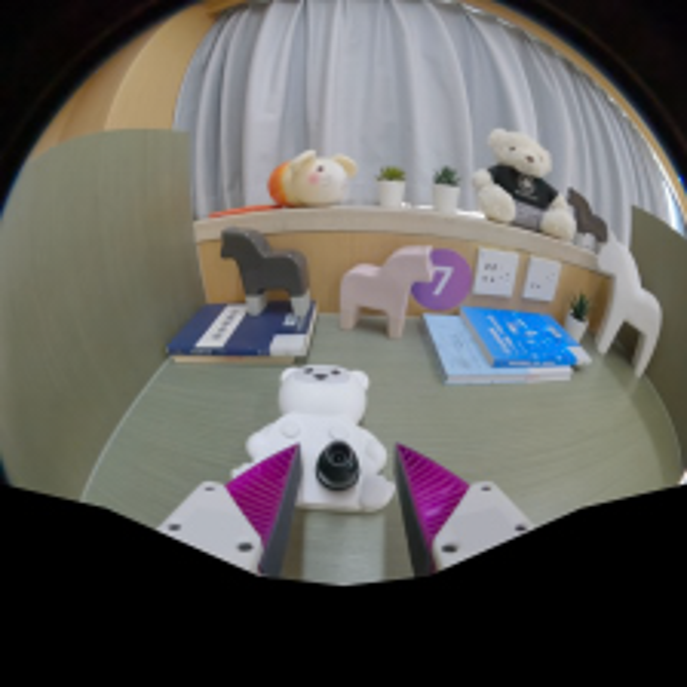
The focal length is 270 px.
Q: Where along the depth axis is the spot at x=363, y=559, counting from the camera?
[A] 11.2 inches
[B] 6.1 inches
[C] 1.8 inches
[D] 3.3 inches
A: B
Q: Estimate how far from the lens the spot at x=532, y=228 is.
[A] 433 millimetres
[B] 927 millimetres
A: A
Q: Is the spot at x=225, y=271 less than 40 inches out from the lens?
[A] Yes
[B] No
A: A
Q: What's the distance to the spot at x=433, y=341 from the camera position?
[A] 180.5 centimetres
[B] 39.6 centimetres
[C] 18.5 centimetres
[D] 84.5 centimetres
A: B
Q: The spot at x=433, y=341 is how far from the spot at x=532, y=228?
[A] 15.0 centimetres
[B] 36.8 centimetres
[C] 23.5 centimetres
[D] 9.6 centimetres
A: B
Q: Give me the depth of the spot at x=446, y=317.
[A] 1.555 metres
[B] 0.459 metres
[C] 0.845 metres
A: B
